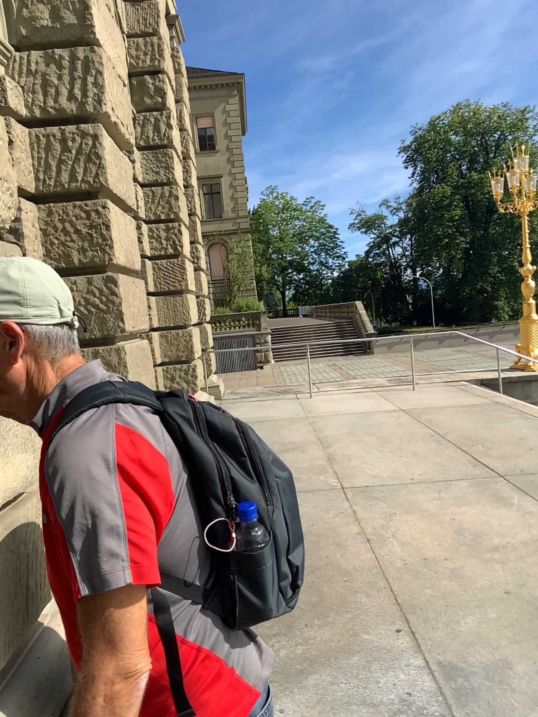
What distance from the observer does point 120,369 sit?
4191 mm

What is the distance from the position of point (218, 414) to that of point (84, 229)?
11.7 feet

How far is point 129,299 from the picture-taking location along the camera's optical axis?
169 inches

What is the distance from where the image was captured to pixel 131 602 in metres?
0.83

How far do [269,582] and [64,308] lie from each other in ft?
1.82

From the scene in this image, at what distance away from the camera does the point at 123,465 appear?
86 centimetres

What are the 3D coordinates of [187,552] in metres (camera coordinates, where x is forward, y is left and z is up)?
(0.94, 0.13, -0.32)

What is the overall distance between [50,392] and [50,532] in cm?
23

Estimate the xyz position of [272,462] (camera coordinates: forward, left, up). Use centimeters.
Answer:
(102, -1, -19)

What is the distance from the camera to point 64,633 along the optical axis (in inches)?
36.2

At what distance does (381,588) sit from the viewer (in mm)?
3289

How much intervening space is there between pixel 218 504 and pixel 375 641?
2233 millimetres

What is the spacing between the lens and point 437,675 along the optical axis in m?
2.53

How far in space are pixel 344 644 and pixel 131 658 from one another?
2.27 meters

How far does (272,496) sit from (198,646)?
26 cm

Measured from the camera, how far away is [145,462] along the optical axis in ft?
2.86

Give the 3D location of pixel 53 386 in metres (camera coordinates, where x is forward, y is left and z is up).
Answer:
(0.99, 0.36, -0.06)

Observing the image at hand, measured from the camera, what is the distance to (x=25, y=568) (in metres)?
2.09
